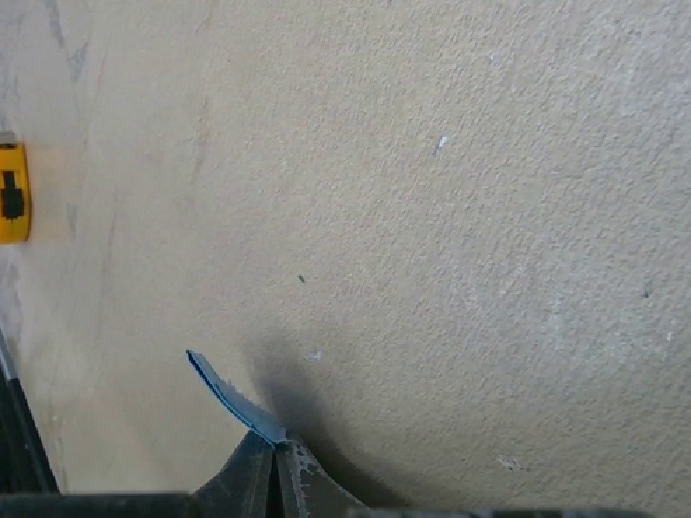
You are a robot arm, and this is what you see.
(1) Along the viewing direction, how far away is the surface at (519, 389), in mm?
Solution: 100
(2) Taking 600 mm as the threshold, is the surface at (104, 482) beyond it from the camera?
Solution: Nope.
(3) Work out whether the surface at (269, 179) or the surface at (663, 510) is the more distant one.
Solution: surface at (269, 179)
